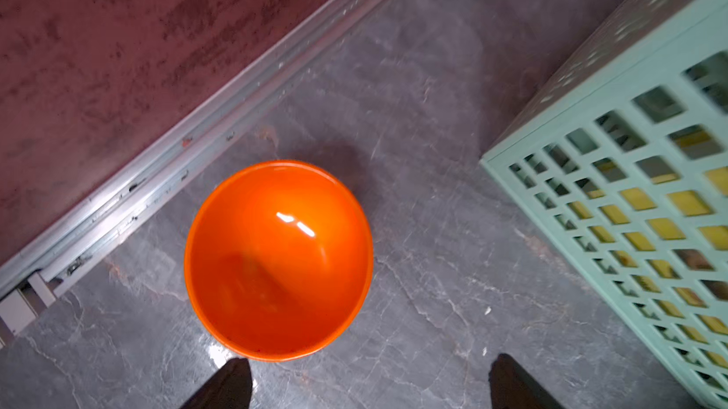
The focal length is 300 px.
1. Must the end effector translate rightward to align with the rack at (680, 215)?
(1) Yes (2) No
(1) Yes
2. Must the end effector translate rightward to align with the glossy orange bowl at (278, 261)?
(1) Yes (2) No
(2) No
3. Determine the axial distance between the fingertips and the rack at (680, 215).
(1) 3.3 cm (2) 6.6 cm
(2) 6.6 cm
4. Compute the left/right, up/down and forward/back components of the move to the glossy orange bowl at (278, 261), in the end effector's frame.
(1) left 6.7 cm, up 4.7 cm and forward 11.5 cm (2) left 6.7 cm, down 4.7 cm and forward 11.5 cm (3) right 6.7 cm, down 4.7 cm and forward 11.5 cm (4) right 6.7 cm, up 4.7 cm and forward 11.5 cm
(2) left 6.7 cm, down 4.7 cm and forward 11.5 cm
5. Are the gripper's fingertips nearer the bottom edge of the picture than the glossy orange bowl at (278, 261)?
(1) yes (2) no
(1) yes
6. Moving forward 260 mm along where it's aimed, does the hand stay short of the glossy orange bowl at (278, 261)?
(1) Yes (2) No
(2) No
